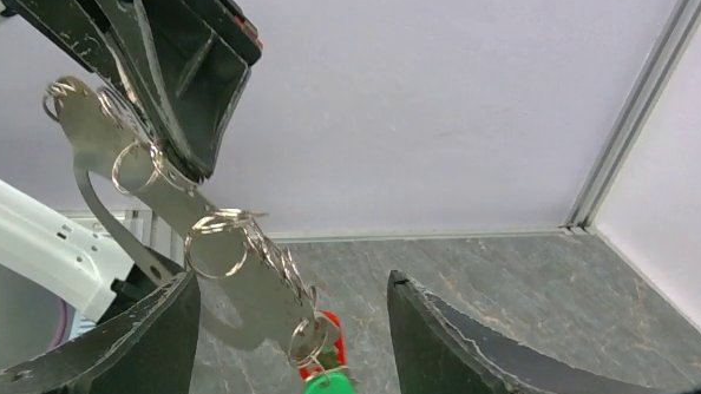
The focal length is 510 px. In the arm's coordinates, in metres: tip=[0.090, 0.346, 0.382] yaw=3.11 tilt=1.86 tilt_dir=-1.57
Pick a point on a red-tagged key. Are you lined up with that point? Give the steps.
Red-tagged key: pixel (334, 335)
Where the gripper would land if it went straight down: below the picture
Error right in the picture ≈ 0.020 m
Error up in the picture ≈ 0.021 m
Picture right, in the arm's axes = (cos(yaw), sin(yaw)) = (cos(3.11), sin(3.11)) = (-1.000, 0.032)
Picture up, in the arm's axes = (-sin(yaw), cos(yaw)) = (-0.032, -1.000)
Move = error right · picture right + error up · picture up = 0.020 · (-1.000, 0.032) + 0.021 · (-0.032, -1.000) = (-0.021, -0.020) m
Goal = tip + move = (0.090, 0.346) + (-0.021, -0.020) = (0.069, 0.326) m
Distance to move = √((-0.021)² + (-0.020)²) = 0.029 m
Lined up (within 0.02 m)? 0.029 ≥ 0.02, so no
